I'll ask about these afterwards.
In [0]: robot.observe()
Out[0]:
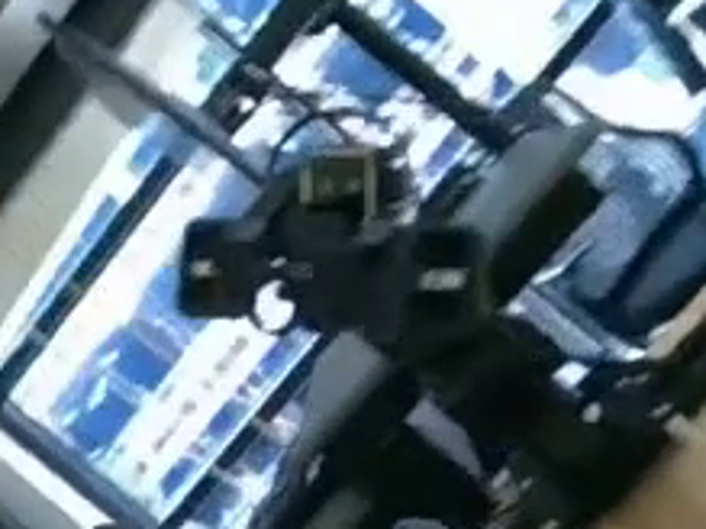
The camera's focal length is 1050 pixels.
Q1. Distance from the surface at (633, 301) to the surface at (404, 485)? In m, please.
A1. 1.67

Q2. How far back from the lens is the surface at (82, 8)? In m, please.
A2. 3.66

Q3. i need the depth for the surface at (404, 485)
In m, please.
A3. 1.13

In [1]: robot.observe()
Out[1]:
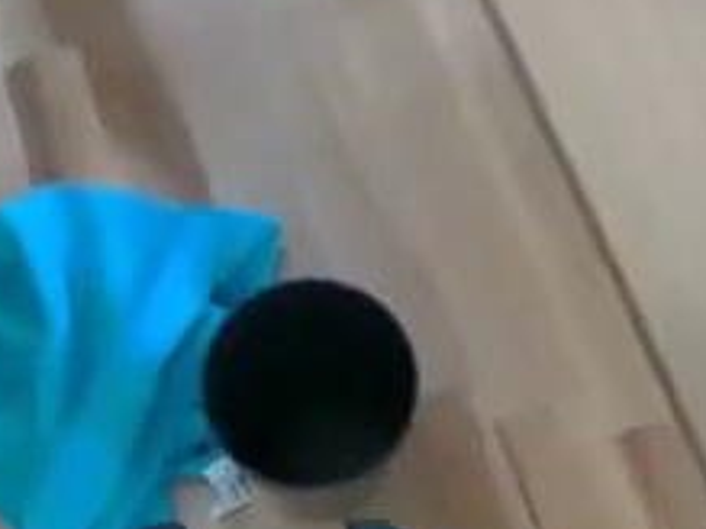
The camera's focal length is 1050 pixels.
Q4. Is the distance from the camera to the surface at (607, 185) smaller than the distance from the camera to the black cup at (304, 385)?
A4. Yes

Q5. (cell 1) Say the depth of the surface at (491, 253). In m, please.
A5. 0.52

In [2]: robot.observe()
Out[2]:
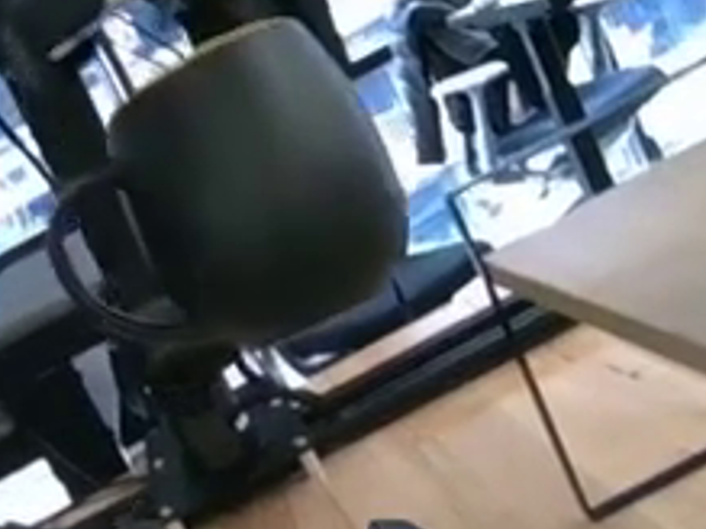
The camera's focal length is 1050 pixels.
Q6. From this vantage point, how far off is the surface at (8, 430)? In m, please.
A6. 1.07

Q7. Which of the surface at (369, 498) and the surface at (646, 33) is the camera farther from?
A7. surface at (646, 33)

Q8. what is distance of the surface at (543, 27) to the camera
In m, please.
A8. 2.88

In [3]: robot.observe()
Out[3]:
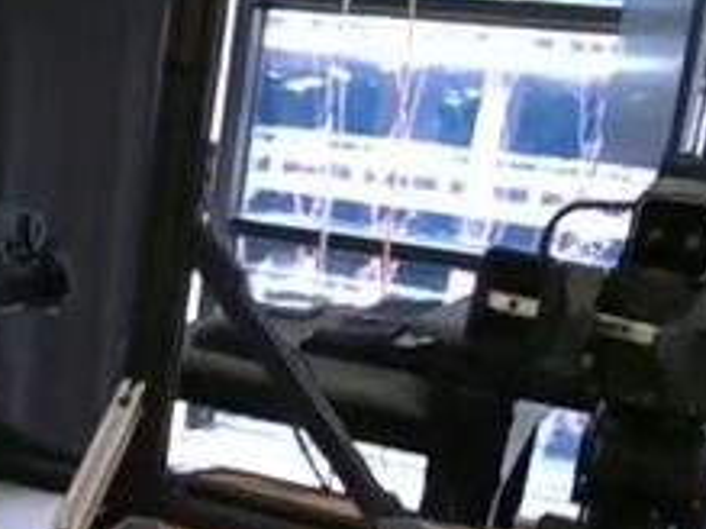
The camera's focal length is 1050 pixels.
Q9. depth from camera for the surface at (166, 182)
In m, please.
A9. 0.79

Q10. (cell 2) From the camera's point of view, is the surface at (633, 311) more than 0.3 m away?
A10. Yes

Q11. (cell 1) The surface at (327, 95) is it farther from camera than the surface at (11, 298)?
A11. Yes

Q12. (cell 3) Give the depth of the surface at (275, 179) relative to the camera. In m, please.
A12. 3.78

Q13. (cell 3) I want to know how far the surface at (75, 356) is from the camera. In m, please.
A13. 3.46

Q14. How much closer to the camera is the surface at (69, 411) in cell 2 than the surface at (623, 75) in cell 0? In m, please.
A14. 2.54

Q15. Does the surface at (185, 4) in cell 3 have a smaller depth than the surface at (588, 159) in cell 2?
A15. Yes

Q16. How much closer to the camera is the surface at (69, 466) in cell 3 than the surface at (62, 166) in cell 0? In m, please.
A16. 2.84

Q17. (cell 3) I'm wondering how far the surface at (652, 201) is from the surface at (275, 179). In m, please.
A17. 3.21

